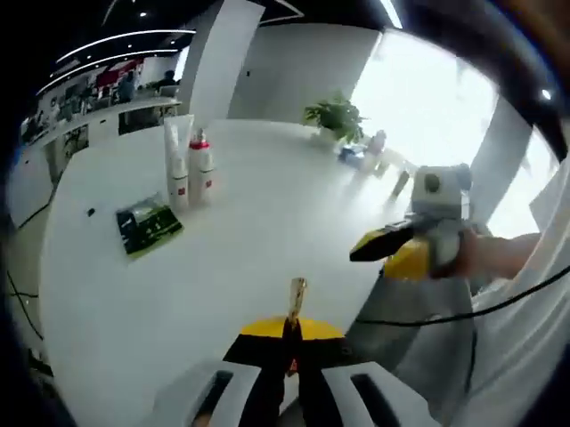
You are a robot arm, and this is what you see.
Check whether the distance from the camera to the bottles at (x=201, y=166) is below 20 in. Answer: yes
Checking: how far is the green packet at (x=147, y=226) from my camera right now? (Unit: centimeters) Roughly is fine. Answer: 27 cm
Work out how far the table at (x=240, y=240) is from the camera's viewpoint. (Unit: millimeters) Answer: 334 mm
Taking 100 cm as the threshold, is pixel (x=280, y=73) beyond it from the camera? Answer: yes
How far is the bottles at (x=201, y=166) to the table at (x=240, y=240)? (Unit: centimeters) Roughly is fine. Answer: 16 cm
